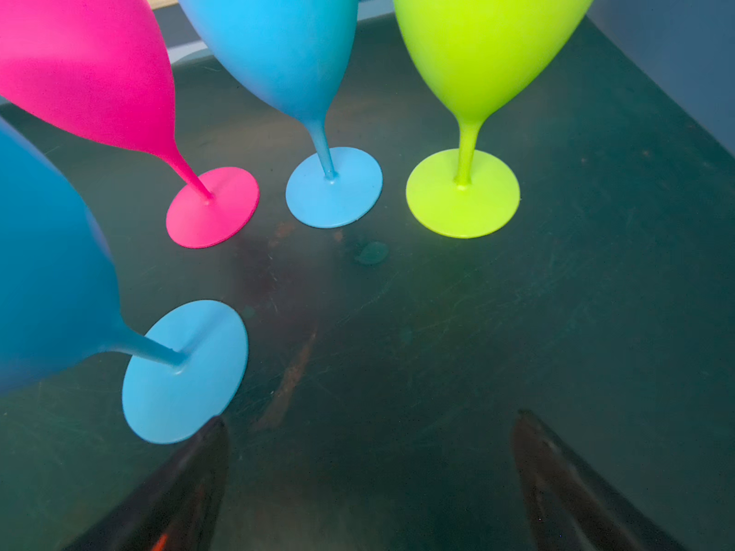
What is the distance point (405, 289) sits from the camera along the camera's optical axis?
18.6cm

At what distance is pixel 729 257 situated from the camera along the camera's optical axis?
0.167m

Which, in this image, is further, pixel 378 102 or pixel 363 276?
pixel 378 102

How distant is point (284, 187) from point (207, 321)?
108 millimetres

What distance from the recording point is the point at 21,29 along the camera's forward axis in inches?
4.19

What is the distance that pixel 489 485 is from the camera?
14.1 centimetres

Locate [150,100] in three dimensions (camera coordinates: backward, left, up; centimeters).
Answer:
(-15.0, 11.0, 8.3)

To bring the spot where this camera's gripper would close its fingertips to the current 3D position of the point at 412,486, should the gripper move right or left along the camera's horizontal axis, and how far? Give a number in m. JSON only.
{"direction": "right", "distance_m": 0.022}

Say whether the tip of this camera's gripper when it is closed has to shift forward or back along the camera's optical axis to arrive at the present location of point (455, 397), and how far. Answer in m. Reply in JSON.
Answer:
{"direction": "forward", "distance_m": 0.059}

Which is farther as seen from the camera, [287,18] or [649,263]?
[649,263]

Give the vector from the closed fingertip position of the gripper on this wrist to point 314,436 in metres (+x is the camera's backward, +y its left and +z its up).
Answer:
(-0.061, 0.024, -0.031)

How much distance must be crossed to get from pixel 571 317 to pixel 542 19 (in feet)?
0.429

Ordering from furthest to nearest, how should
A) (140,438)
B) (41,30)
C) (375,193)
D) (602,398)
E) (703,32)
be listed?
(703,32) > (375,193) > (140,438) > (602,398) > (41,30)

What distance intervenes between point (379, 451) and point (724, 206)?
23.5cm

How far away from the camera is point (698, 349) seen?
0.151m

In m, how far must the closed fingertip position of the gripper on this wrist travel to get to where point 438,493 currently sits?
0.071

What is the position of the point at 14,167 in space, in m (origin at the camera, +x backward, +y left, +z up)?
(-0.073, 0.087, 0.025)

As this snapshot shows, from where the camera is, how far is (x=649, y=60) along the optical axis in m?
0.289

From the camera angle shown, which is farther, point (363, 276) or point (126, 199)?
point (126, 199)

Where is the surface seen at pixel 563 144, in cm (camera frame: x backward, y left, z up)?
(-21.7, -14.1, 8.9)

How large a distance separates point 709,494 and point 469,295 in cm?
11.5

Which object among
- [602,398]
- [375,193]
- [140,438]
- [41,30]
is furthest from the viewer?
[375,193]

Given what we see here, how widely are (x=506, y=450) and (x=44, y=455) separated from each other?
0.239 meters

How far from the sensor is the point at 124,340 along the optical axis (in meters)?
0.126

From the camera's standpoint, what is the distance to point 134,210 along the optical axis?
0.249m

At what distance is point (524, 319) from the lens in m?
0.168

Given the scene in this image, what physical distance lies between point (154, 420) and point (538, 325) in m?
0.211
